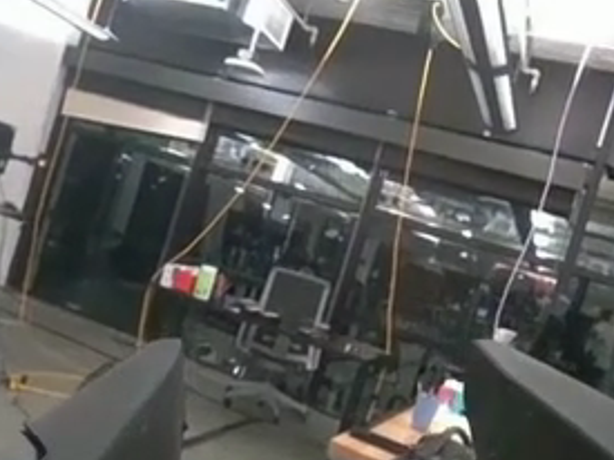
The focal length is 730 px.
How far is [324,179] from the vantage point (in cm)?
506.5

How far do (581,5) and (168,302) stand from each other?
312.0 centimetres

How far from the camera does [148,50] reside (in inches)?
216.62

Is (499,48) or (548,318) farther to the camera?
(548,318)

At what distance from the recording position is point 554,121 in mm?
4772

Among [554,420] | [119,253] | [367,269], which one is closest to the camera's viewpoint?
[554,420]

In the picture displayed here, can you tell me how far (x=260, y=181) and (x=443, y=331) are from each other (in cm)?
163.4

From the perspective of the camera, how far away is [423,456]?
0.57 meters

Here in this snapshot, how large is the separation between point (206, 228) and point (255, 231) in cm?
36.7

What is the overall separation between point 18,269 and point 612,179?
13.884 feet

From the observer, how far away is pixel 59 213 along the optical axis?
546.2 centimetres

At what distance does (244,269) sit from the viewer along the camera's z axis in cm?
508.7

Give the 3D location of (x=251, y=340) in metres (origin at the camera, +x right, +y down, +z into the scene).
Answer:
(-0.402, 0.785, 5.129)

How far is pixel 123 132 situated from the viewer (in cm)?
543.9

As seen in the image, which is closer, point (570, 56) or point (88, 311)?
point (570, 56)

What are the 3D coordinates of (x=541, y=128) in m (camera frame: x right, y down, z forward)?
(1.524, -0.663, 4.793)

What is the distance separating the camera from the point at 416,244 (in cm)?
486.8

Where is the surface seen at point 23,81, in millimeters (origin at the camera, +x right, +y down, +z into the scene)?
(-1983, -1037, 4965)

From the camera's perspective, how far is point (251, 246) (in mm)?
5110

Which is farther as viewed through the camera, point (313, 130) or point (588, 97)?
point (313, 130)

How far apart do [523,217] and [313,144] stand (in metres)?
1.50

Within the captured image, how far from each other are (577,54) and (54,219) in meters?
3.88

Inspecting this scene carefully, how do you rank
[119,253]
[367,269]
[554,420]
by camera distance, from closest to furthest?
[554,420]
[367,269]
[119,253]
